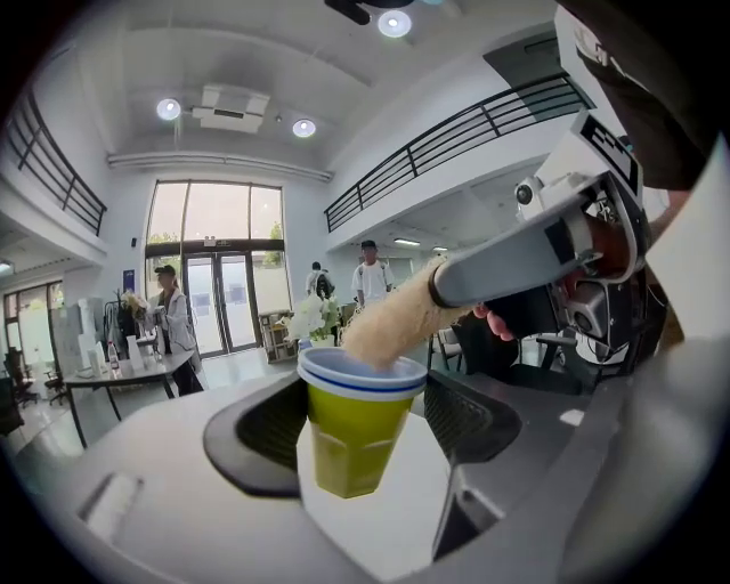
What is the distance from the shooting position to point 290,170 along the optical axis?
4006 mm

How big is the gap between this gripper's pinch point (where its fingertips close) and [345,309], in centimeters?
455.6

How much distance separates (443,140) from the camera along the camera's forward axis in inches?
89.99

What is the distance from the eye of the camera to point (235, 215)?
140.22 inches

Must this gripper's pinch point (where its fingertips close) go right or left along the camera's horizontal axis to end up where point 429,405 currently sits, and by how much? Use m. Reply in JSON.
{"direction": "right", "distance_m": 0.025}

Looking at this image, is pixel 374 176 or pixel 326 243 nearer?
pixel 374 176

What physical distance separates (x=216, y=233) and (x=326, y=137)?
3990 millimetres

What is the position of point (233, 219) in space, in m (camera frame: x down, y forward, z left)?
(-1.729, 3.521, 3.243)

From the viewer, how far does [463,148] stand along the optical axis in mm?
2098

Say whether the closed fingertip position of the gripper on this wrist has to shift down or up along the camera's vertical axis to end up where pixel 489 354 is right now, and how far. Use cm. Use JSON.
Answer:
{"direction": "down", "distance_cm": 30.7}

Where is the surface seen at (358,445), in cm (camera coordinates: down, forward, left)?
(7.5, 6.5, 0.2)

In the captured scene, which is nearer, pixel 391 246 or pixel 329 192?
pixel 329 192

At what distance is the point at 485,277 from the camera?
70 millimetres

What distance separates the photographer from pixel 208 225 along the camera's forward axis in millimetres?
3115

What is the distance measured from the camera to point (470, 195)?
2738mm

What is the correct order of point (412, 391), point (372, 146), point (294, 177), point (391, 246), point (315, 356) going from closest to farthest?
point (412, 391), point (315, 356), point (372, 146), point (294, 177), point (391, 246)

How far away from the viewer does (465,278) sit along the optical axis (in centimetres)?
7.5

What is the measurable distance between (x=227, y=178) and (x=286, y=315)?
3.983 meters

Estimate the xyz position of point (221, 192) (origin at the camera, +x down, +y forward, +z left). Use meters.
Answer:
(-2.473, 3.309, 3.614)

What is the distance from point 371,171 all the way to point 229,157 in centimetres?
348.7

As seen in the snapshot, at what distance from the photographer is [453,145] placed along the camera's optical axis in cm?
219.0

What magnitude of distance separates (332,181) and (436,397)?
5.703 meters

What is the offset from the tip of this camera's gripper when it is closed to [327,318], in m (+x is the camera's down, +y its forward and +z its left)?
(0.021, 0.310, 0.097)

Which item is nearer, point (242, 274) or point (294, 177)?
point (242, 274)

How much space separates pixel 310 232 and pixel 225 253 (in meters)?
2.281

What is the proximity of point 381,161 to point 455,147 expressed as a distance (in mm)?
1649

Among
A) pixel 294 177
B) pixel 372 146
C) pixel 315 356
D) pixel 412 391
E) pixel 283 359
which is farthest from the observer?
pixel 294 177
